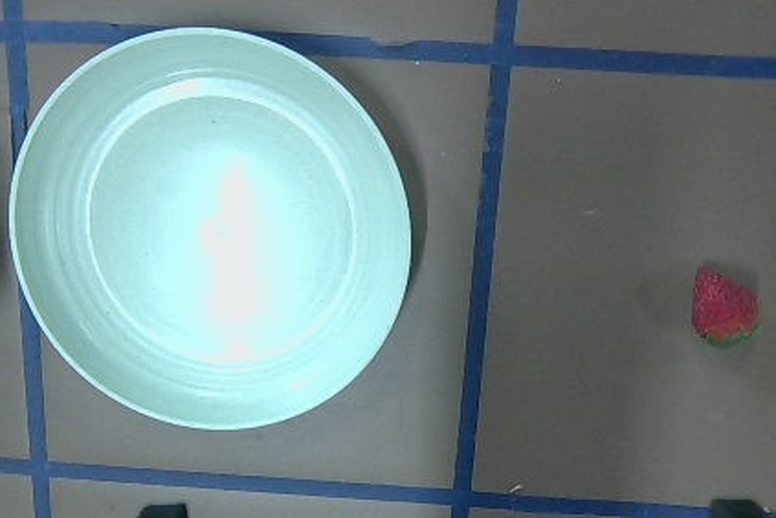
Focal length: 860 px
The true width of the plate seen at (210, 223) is 19.4 centimetres.
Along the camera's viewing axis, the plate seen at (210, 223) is 43.3 centimetres out.
